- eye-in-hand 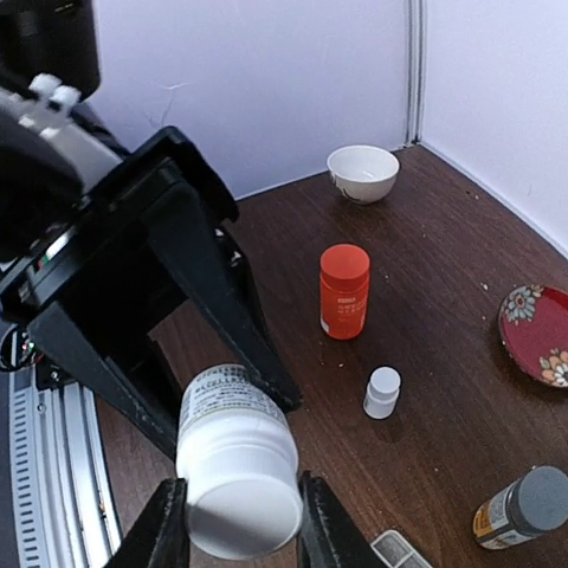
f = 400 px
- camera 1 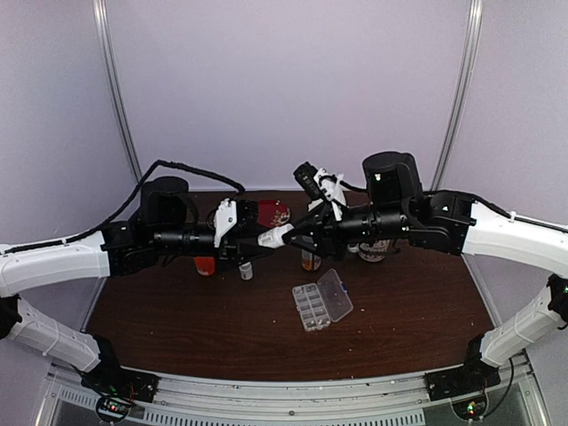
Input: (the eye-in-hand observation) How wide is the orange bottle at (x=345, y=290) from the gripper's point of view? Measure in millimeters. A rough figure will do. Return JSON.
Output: {"estimate_mm": 52}
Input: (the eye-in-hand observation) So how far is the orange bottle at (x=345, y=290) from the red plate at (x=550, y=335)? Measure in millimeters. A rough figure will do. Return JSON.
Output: {"estimate_mm": 288}
